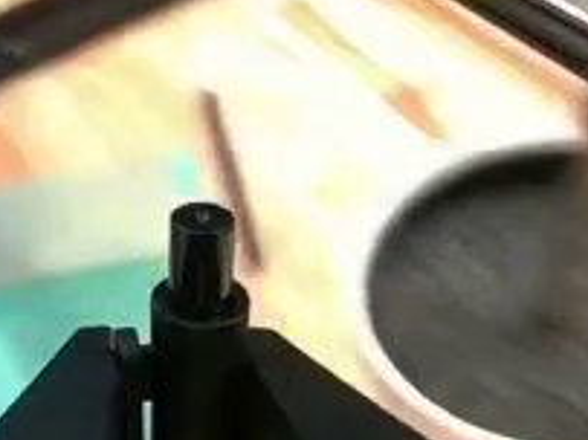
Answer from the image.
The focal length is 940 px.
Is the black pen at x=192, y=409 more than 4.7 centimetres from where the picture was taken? yes
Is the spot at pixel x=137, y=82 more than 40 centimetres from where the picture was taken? yes
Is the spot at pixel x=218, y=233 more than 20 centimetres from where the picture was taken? no
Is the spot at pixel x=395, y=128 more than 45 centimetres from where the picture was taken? yes
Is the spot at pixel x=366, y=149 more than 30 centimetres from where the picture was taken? yes
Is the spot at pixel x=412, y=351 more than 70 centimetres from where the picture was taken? no
